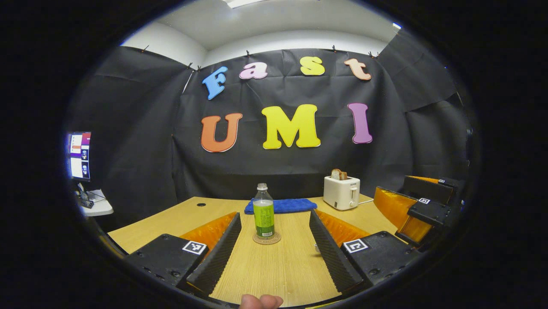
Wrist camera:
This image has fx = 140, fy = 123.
(1) I need to know: is the point at 299,143 nearer the camera than the point at 337,187 is? Return a boolean.
Solution: false
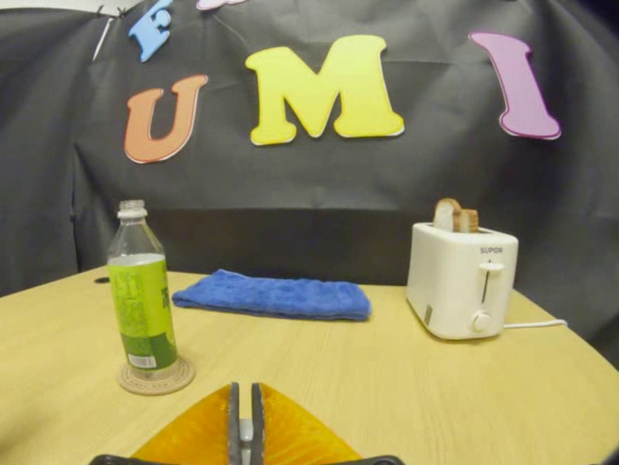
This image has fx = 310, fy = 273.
(2) I need to know: is the point at 334,48 nearer the camera than the point at 453,76 is? Return a boolean.
Solution: false
